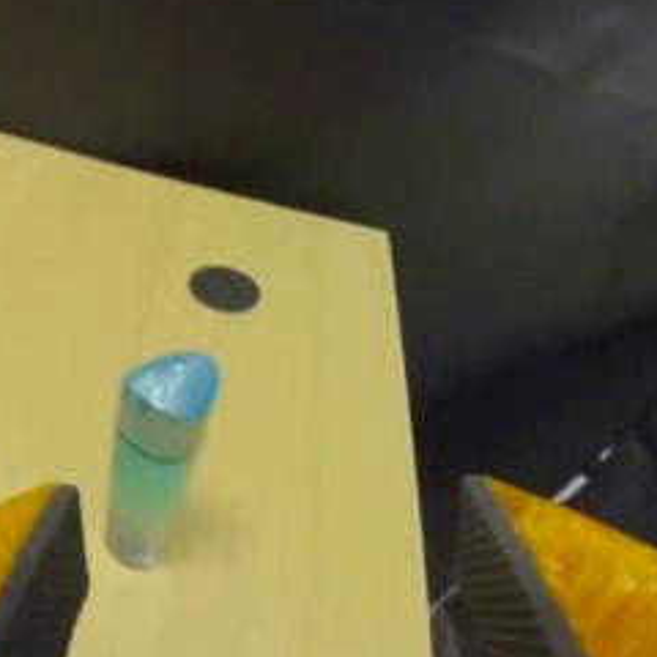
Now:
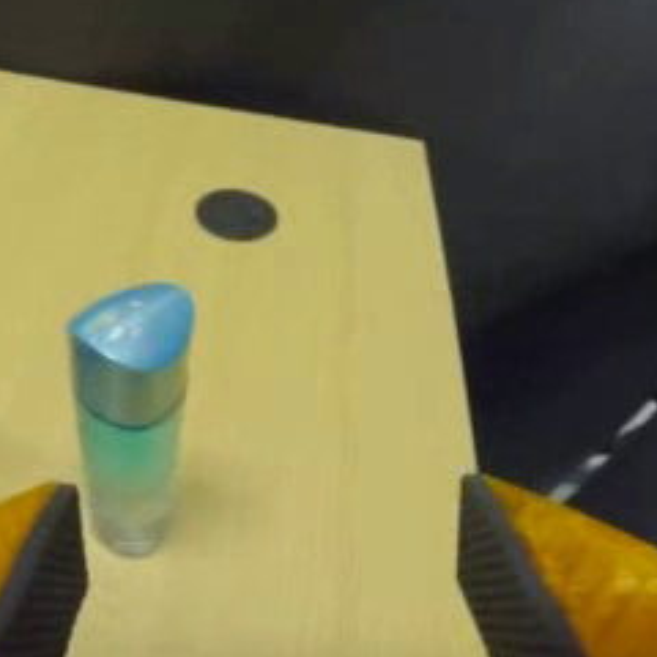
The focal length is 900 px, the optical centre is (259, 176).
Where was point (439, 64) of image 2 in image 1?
[410, 166]
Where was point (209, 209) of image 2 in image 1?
[201, 282]
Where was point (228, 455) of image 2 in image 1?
[214, 494]
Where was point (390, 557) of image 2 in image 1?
[340, 594]
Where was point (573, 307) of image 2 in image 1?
[519, 385]
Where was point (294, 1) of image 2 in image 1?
[286, 103]
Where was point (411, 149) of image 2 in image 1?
[379, 241]
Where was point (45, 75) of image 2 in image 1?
[52, 149]
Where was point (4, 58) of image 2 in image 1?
[16, 131]
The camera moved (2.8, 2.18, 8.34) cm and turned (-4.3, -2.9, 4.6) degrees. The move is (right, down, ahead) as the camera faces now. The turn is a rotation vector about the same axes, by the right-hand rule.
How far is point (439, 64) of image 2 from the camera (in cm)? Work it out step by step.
In image 1: (410, 166)
Lens distortion: too large to triangulate
Depth by eye ≈ 73.6 cm
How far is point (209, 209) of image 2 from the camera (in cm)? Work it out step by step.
In image 1: (201, 282)
Lens distortion: too large to triangulate
Depth by eye ≈ 63.6 cm
